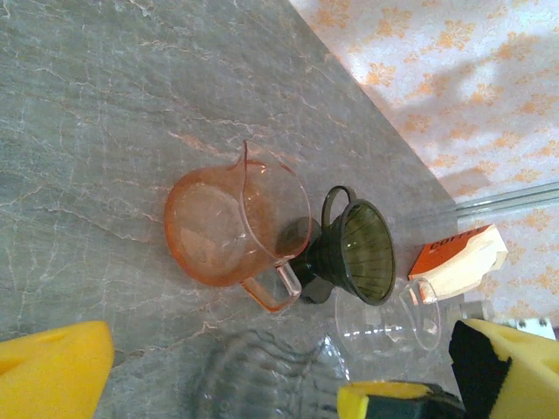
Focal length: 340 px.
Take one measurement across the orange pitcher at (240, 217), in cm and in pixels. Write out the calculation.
Actual span ≈ 12.1 cm
Edges: (172, 189), (306, 245)
Span in the image = √((306 - 172)² + (245 - 189)²) = 145 px
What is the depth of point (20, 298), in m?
0.201
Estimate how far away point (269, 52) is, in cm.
43.4
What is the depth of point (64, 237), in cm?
22.4
